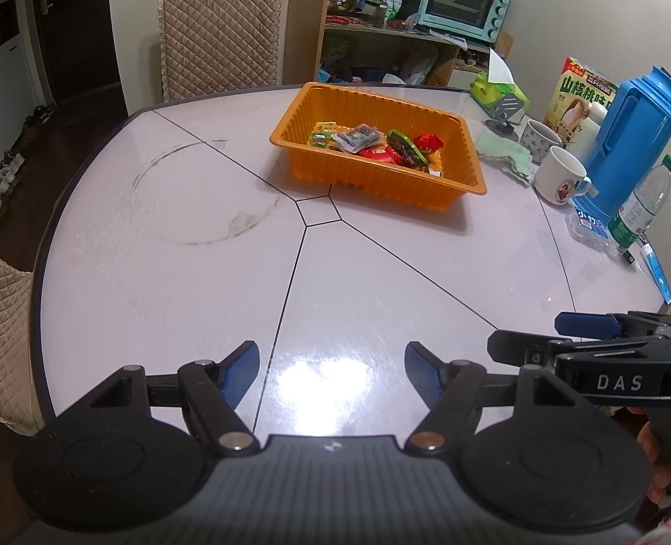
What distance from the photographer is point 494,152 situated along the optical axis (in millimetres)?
524

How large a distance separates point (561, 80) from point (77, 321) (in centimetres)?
98.3

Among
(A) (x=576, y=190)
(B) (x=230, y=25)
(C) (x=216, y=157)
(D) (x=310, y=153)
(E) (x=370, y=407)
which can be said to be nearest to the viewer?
(E) (x=370, y=407)

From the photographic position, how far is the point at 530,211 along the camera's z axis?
1.560 ft

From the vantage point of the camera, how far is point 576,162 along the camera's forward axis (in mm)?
463

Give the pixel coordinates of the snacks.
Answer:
[376,146]

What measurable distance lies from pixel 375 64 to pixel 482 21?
57.9 centimetres

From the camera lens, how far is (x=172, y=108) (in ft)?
1.70

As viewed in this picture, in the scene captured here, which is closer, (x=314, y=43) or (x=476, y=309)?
(x=476, y=309)

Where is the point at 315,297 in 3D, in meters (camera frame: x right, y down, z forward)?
(-0.020, 0.026, 0.330)

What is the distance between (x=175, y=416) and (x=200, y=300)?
0.12m

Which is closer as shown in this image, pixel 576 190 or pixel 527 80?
pixel 576 190

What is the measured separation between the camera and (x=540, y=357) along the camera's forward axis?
145 mm

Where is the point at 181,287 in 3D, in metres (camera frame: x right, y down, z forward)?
(-0.159, 0.016, 0.313)

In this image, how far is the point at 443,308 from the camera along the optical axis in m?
0.34

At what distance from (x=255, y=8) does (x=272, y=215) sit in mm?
975

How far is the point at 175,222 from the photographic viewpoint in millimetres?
360

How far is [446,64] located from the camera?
1.12 metres
